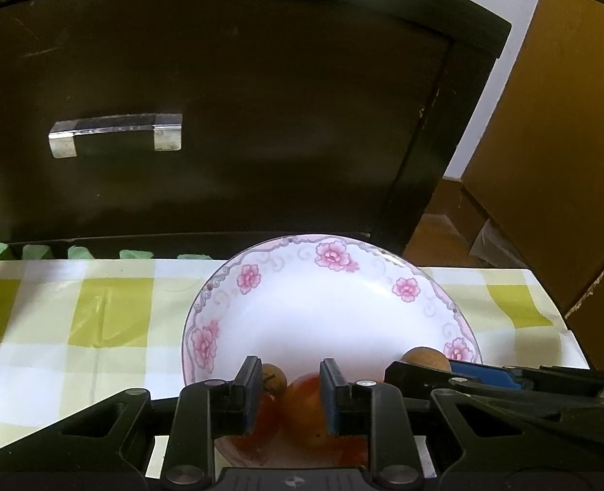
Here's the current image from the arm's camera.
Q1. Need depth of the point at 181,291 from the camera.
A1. 9.7 inches

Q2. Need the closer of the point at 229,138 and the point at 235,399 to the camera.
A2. The point at 235,399

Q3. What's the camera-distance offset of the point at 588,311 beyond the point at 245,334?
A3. 12.1 inches

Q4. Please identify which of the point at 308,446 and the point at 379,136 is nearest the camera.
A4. The point at 308,446

